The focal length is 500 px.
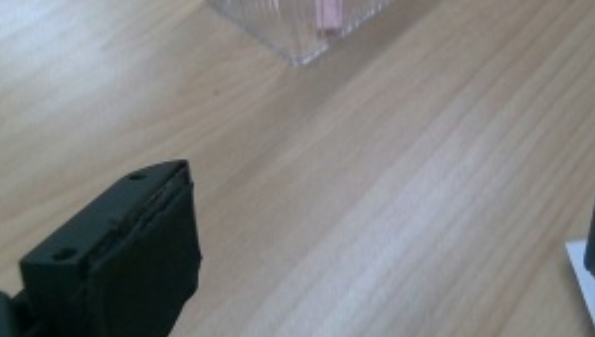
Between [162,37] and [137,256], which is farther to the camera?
[162,37]

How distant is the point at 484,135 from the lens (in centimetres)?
21.6

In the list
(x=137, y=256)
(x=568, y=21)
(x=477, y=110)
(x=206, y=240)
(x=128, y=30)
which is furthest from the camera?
(x=128, y=30)

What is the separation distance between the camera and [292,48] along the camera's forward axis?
24.6 centimetres

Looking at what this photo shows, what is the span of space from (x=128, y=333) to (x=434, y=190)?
0.152 meters

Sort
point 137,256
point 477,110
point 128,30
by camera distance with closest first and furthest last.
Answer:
point 137,256, point 477,110, point 128,30

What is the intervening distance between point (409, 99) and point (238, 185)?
0.089 metres

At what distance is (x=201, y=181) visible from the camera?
21.9cm

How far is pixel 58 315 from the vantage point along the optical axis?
7.0 centimetres

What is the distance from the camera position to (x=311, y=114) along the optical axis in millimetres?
233

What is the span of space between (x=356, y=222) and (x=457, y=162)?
0.052m

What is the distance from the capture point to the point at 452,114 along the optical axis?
0.224 m

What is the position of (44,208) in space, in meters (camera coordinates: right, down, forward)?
(-0.104, 0.017, 0.221)

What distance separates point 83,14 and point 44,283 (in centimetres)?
25.4

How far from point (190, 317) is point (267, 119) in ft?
0.313

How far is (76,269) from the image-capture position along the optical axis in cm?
6.8

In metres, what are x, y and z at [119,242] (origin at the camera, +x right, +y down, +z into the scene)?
(-0.026, 0.011, 0.077)

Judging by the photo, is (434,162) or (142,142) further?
(142,142)

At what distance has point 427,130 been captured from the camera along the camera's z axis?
8.70 inches

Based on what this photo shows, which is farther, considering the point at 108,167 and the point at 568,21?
the point at 568,21

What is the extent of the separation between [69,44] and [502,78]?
222mm

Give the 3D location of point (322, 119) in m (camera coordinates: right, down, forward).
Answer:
(0.012, -0.022, 0.231)

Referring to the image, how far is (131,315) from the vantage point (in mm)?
78
